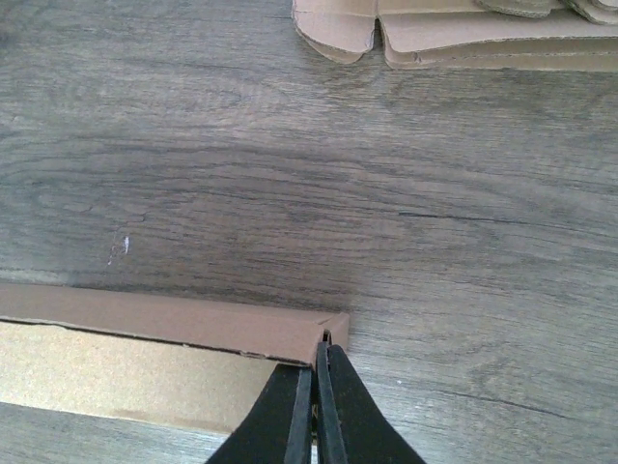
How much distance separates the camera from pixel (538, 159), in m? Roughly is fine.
0.23
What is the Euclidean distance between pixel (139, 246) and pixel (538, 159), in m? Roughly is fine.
0.27
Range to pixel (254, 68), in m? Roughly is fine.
0.28
